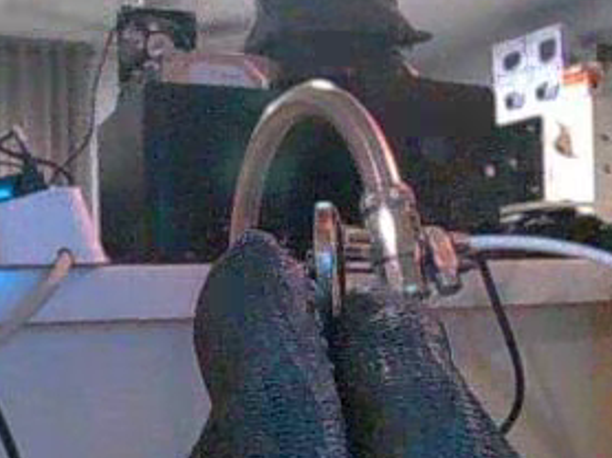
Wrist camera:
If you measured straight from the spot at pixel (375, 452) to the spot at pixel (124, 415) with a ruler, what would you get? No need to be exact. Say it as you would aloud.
Forty-nine centimetres
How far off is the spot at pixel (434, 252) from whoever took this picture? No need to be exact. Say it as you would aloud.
Thirty-nine centimetres
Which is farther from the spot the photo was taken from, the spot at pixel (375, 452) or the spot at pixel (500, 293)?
The spot at pixel (500, 293)
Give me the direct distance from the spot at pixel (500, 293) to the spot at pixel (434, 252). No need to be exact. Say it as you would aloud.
Thirty-one centimetres
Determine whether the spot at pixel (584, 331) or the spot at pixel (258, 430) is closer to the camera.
The spot at pixel (258, 430)
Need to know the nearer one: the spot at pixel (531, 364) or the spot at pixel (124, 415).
The spot at pixel (124, 415)
